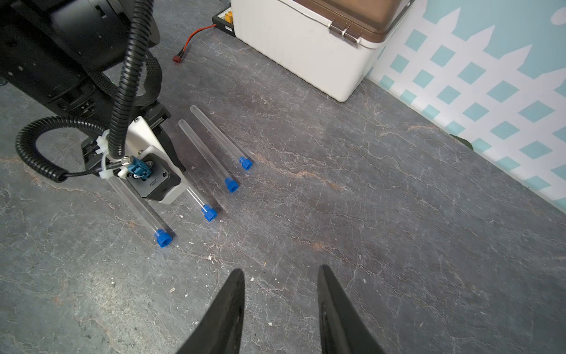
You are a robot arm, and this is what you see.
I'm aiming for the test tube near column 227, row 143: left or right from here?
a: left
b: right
a

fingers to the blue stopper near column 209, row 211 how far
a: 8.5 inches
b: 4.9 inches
a

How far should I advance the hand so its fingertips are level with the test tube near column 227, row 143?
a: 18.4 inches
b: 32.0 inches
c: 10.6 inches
c

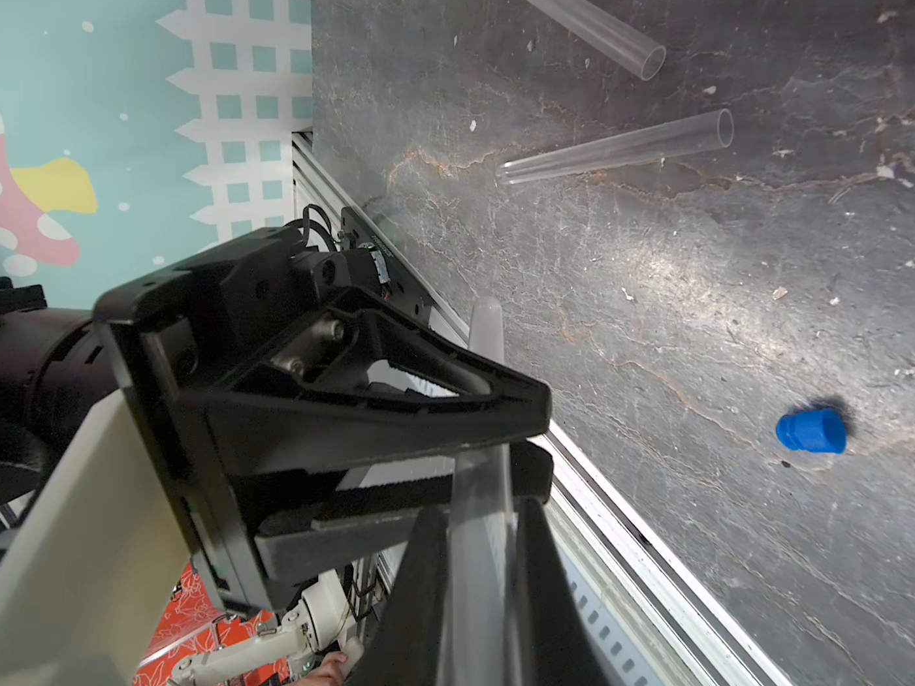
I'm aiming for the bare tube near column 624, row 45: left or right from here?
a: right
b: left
a

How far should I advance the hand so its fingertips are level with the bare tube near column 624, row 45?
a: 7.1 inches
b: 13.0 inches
a

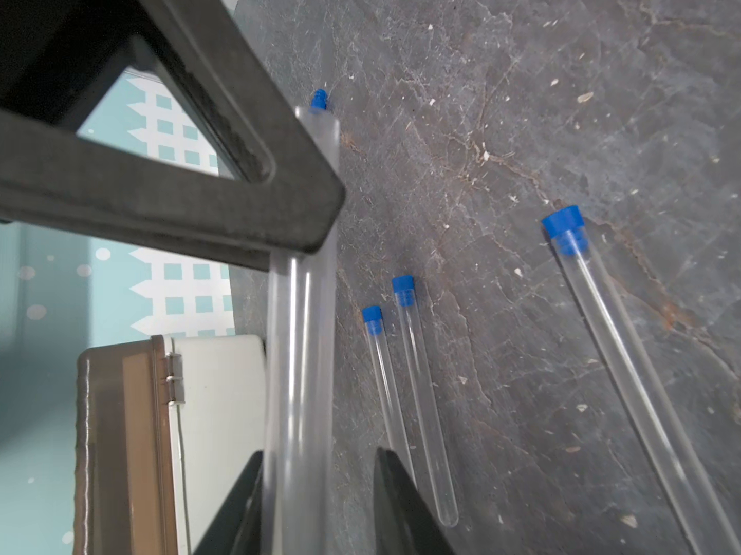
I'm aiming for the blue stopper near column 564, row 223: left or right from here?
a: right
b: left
a

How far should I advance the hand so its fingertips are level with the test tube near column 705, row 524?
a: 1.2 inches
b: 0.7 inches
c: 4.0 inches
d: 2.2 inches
b

